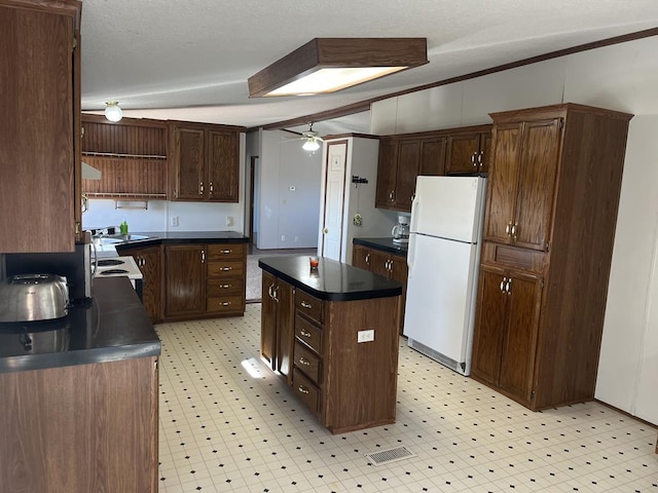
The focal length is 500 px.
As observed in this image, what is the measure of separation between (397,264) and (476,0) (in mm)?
2947

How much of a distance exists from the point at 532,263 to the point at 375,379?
1387 millimetres

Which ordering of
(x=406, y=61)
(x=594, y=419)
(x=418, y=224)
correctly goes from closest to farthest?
1. (x=406, y=61)
2. (x=594, y=419)
3. (x=418, y=224)

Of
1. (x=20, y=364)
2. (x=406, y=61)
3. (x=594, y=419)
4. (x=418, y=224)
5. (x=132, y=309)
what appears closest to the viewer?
(x=20, y=364)

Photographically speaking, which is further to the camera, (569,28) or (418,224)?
(418,224)

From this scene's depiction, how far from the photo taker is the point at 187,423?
3.14m

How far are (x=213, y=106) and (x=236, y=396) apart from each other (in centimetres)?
351

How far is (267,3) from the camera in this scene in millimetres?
2170

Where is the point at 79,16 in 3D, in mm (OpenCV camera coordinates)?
(-993, -915, 1978)

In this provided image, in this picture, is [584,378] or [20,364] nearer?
[20,364]

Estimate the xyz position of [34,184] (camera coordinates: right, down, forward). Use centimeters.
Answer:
(-109, -23, 183)

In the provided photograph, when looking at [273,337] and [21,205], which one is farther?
[273,337]

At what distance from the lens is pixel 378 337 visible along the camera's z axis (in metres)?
3.09

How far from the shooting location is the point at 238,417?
3.25 m

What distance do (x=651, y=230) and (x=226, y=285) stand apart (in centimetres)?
387

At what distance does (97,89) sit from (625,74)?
13.4 feet

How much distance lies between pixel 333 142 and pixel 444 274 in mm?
2430

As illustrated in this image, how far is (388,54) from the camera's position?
2801 millimetres

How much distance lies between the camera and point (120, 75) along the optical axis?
350 centimetres

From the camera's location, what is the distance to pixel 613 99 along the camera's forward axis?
11.7 ft

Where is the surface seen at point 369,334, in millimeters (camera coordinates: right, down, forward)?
(250, 540, 3051)

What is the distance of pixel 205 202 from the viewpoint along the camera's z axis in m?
5.68

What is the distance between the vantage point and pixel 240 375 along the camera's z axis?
3930 millimetres
